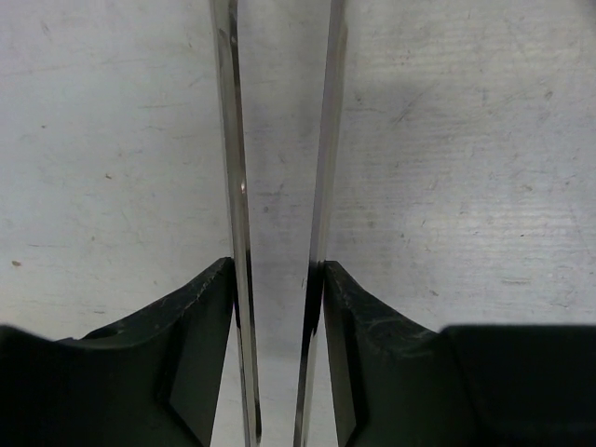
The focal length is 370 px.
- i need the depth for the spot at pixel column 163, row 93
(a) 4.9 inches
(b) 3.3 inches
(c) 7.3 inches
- c
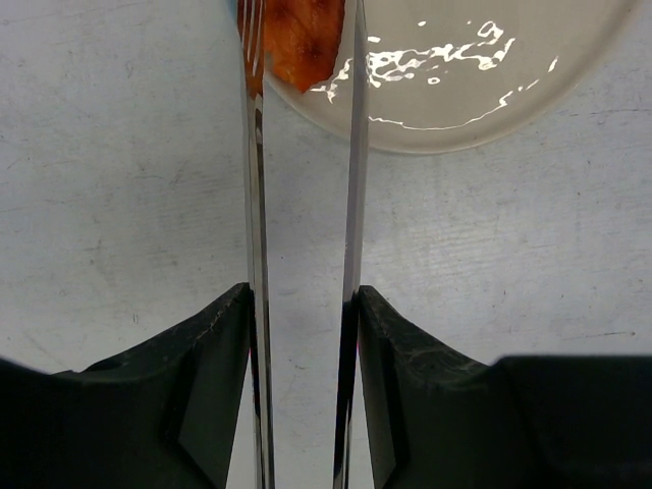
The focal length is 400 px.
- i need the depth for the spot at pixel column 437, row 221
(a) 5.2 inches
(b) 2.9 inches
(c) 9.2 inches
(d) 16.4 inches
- c
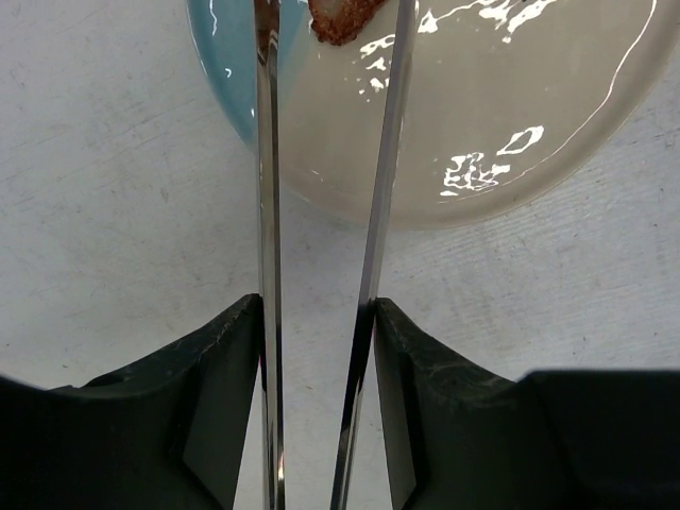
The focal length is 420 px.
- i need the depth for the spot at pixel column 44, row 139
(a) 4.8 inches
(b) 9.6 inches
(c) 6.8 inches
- b
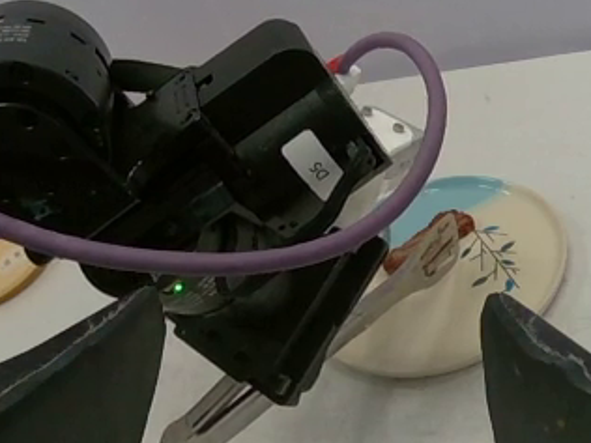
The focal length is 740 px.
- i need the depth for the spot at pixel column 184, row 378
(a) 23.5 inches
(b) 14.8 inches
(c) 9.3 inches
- a
